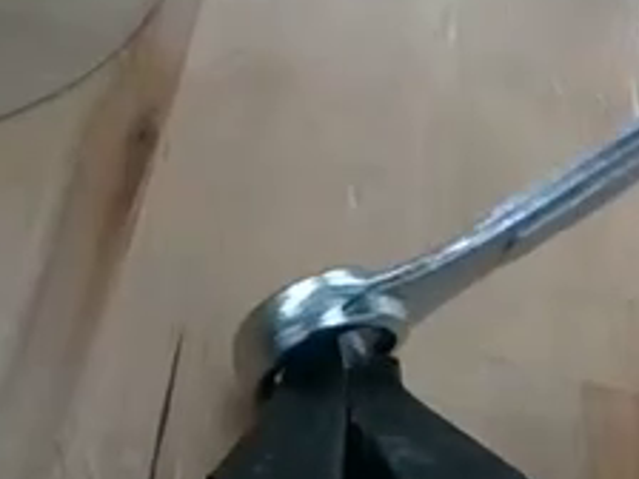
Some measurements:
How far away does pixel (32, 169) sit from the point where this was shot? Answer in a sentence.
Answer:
From the viewpoint of this photo, pixel (32, 169) is 5.9in away.
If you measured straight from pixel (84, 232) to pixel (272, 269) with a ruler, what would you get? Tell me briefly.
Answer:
Straight-line distance, pixel (84, 232) to pixel (272, 269): 1.2in.
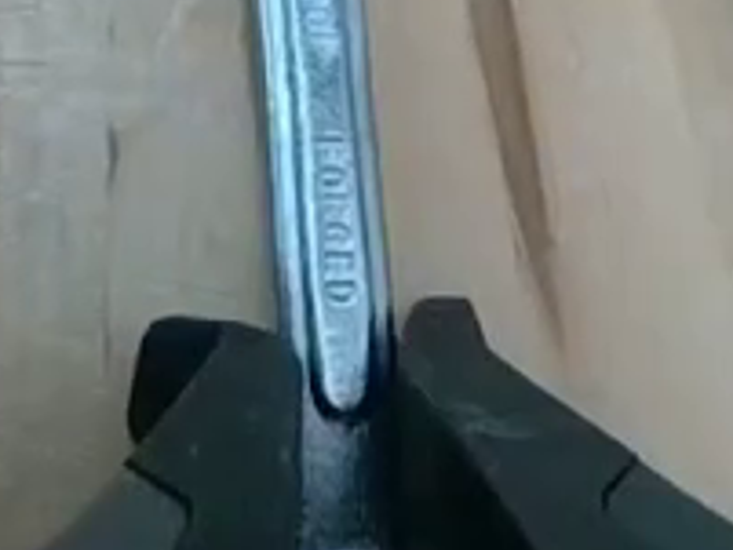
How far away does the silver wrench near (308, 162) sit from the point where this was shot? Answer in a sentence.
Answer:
From the viewpoint of this photo, the silver wrench near (308, 162) is 4.2in away.
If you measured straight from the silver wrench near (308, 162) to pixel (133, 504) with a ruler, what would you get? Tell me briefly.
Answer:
Straight-line distance, the silver wrench near (308, 162) to pixel (133, 504): 1.8in.
